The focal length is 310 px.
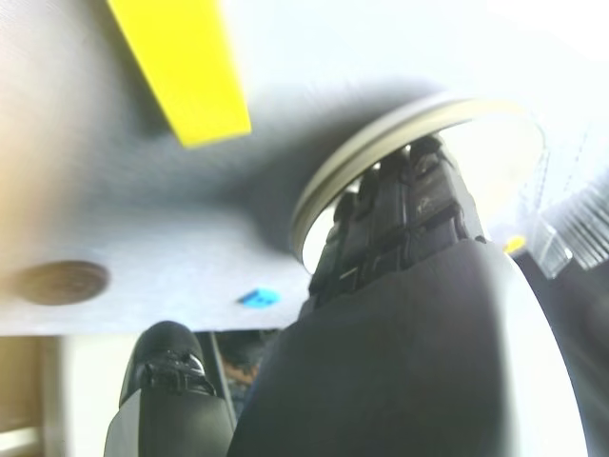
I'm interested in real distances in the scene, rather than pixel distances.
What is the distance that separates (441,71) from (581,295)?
866 mm

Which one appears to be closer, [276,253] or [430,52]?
[430,52]

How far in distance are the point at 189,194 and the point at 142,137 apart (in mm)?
44

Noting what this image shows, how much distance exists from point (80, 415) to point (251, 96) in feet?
1.794

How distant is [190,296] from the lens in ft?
0.907

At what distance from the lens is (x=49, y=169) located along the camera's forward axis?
0.412ft

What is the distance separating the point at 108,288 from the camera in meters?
0.214

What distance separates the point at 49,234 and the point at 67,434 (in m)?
0.452

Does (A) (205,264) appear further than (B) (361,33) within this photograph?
Yes

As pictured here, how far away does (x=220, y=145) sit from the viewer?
0.151 meters

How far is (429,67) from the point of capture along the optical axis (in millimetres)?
163

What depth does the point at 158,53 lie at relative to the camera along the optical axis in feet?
0.306

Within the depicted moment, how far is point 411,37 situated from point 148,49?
0.112m

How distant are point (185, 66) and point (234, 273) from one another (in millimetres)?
195

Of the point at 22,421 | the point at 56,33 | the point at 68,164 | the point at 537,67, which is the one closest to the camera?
the point at 56,33

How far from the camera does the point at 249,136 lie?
0.154 m

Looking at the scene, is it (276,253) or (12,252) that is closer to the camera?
(12,252)

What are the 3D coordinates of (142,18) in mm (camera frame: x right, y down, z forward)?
(-50, -62, 84)

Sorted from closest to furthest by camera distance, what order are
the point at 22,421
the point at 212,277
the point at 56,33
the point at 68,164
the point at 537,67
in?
the point at 56,33
the point at 68,164
the point at 537,67
the point at 212,277
the point at 22,421

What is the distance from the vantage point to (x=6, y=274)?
0.536 ft

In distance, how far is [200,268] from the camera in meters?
0.241

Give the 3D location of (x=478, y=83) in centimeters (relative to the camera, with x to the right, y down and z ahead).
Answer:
(9.2, -9.7, 18.8)

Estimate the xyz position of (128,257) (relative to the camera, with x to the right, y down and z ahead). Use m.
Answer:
(-0.123, 0.009, 0.195)
